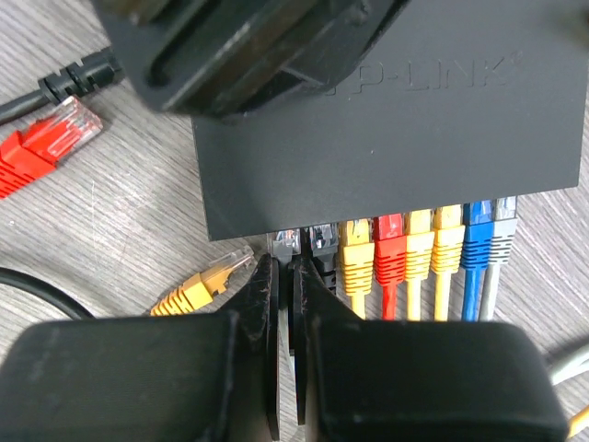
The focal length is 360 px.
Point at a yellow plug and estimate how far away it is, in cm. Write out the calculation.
Pixel: (356, 249)
Edges: (341, 268), (372, 268)
Apparent size = 372 - 341 = 31 px
Real size ≈ 1.3 cm
Depth = focal length × real size / apparent size = 360 × 1.3 / 31 = 15.1 cm
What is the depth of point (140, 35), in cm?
4.5
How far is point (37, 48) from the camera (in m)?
0.119
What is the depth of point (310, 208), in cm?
13.1
